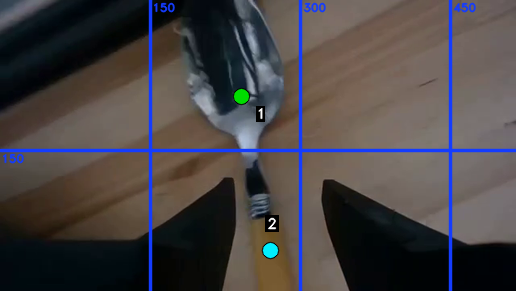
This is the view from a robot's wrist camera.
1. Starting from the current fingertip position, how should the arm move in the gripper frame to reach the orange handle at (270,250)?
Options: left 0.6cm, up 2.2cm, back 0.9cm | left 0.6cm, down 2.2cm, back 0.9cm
left 0.6cm, down 2.2cm, back 0.9cm
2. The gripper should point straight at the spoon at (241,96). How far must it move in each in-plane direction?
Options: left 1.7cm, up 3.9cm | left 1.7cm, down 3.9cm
left 1.7cm, up 3.9cm
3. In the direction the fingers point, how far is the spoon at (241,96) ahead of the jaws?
0.5cm.
